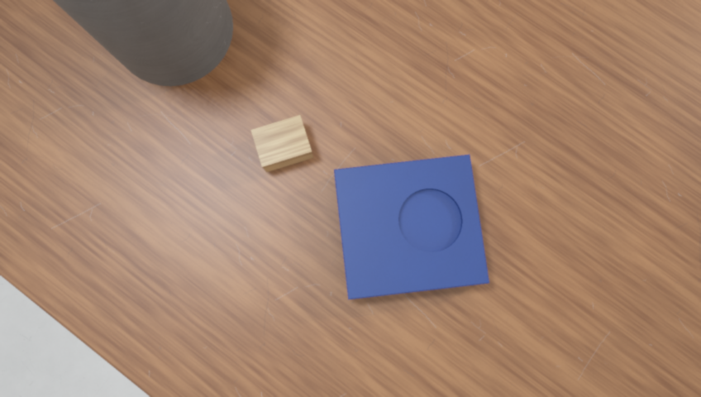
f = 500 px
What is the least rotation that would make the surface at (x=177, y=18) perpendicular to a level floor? Approx. 0°
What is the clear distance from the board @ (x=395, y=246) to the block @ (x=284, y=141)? Approx. 1.6 centimetres
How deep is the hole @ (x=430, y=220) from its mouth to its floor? Approx. 0.3 centimetres
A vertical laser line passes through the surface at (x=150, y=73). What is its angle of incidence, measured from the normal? Approx. 90°
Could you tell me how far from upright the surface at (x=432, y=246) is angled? Approx. 90°
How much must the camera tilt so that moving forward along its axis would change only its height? Approx. 9°
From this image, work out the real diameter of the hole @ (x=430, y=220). Approx. 3.4 centimetres
